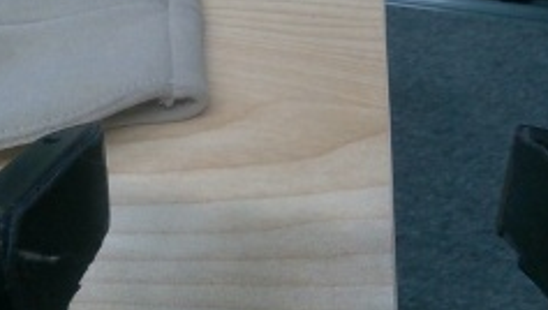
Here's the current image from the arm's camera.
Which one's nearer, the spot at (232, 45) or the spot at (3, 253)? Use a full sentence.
Between the spot at (232, 45) and the spot at (3, 253), the one that comes first in depth is the spot at (3, 253).

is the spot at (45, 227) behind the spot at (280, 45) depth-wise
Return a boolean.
False

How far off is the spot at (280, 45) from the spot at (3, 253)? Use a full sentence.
distance from the spot at (3, 253) to the spot at (280, 45) is roughly 13.2 cm

